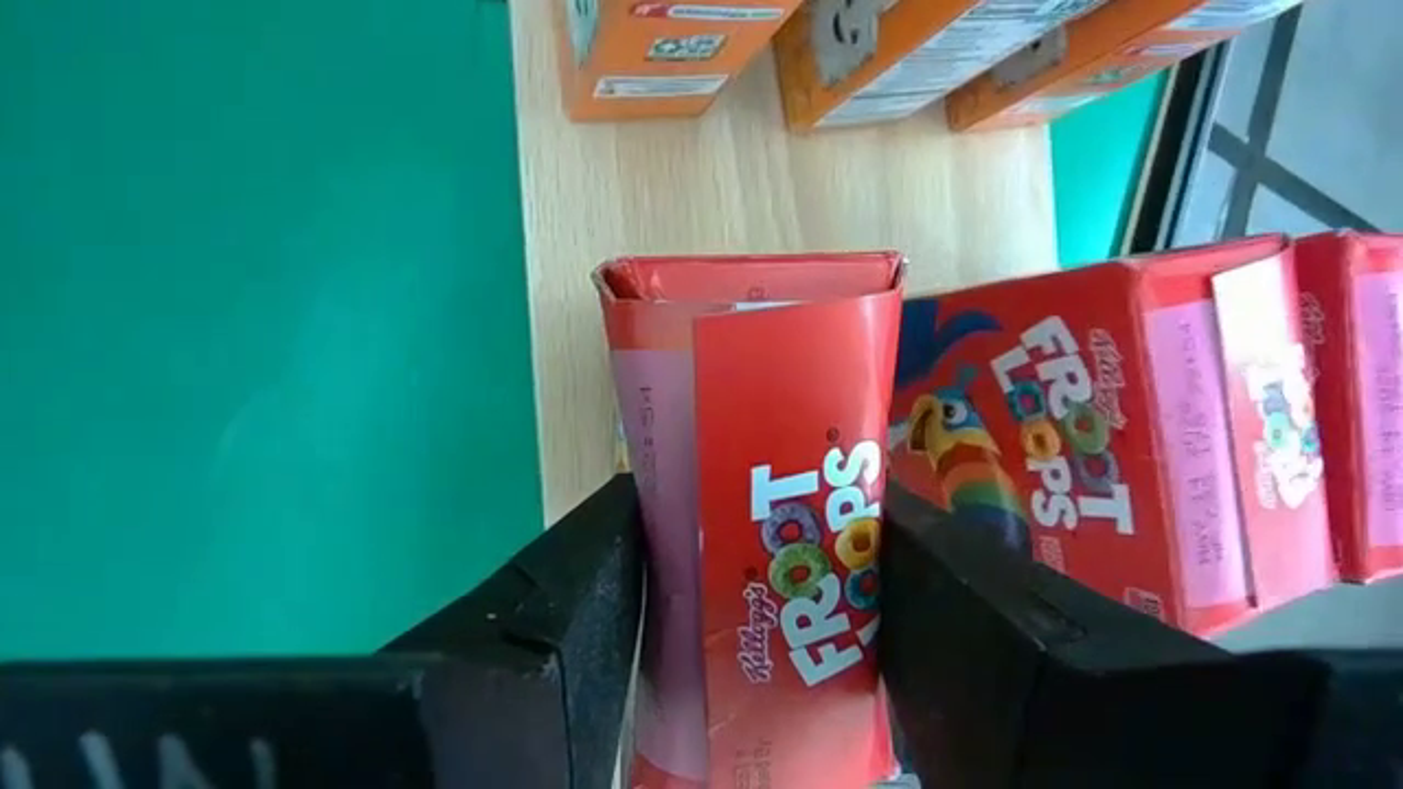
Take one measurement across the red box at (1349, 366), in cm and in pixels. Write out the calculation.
Real size ≈ 7.0 cm
Opposite edges: (1349, 233), (1349, 579)
Size in the image = 579 - 233 = 346 px
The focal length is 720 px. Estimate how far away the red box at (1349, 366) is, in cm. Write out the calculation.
Distance = focal length * real size / size in the image = 720 * 7.0 / 346 = 14.6 cm
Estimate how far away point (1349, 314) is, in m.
0.141
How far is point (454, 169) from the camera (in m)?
0.341
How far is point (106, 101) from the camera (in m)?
0.298
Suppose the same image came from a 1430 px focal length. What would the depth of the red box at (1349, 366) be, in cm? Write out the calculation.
Distance = focal length * real size / size in the image = 1430 * 7.0 / 346 = 28.9 cm
